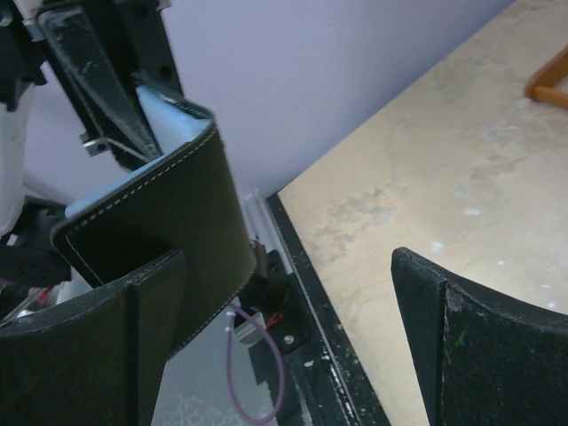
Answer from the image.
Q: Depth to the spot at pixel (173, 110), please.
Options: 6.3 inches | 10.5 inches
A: 6.3 inches
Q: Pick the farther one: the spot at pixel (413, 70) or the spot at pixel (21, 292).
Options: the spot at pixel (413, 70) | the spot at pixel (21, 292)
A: the spot at pixel (21, 292)
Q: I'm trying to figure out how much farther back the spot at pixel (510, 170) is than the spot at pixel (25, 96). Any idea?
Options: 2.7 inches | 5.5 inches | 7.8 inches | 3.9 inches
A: 7.8 inches
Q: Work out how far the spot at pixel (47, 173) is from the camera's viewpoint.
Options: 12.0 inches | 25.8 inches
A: 25.8 inches
